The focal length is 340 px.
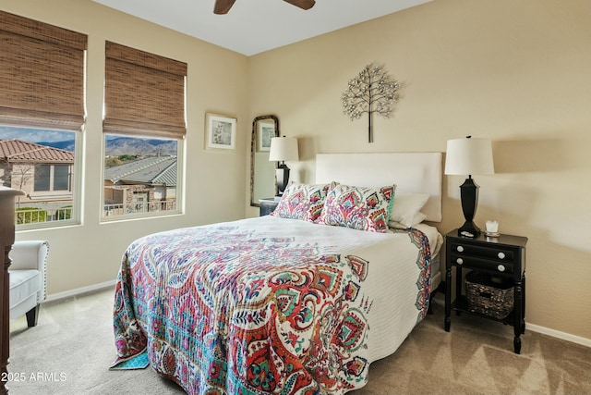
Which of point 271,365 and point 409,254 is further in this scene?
point 409,254

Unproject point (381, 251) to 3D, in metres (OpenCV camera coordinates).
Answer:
(0.54, 0.34, 2.14)

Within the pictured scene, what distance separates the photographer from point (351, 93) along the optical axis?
3.64m

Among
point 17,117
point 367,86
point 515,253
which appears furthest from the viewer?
point 367,86

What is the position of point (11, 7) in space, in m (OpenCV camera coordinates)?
(-2.31, -1.54, 2.76)

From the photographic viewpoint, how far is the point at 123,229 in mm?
3564

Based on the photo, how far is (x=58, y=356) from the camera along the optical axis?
2131mm

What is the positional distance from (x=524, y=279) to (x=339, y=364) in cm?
169

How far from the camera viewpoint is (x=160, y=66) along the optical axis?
12.2 feet

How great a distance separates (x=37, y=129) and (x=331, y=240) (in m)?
2.78

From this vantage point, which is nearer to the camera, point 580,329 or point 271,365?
point 271,365

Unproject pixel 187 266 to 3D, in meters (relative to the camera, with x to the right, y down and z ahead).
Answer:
(-0.56, 0.36, 1.77)

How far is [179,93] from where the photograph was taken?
3.94m

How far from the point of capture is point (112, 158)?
3.54 metres

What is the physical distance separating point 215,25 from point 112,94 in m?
1.31

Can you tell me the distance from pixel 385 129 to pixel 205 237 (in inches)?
83.0

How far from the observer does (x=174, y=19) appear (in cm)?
356

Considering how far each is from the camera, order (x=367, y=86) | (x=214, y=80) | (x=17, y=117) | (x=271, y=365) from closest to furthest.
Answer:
(x=271, y=365), (x=17, y=117), (x=367, y=86), (x=214, y=80)

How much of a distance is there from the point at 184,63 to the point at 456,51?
2.89 metres

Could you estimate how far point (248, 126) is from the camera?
4707 millimetres

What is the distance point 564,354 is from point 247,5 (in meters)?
3.80

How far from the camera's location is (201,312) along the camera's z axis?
1.64m

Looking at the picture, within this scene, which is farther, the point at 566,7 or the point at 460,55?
the point at 460,55
